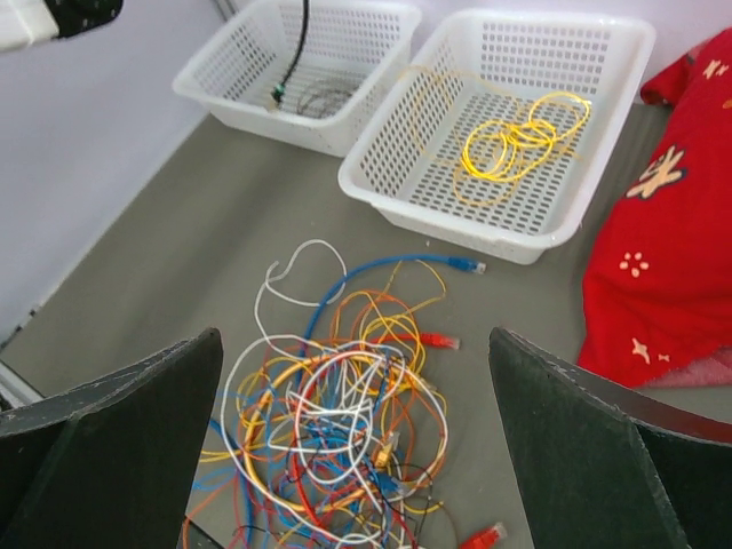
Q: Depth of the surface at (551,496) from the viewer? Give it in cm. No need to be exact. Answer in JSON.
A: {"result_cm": 10}
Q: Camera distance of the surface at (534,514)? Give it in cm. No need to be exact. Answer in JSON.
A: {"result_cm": 11}
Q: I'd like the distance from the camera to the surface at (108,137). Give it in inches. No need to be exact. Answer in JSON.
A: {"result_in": 30}
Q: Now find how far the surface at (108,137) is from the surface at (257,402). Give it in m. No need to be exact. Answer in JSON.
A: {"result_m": 0.56}
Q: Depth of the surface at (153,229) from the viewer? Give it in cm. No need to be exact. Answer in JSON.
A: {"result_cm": 71}
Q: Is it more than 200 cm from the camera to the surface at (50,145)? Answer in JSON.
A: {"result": false}
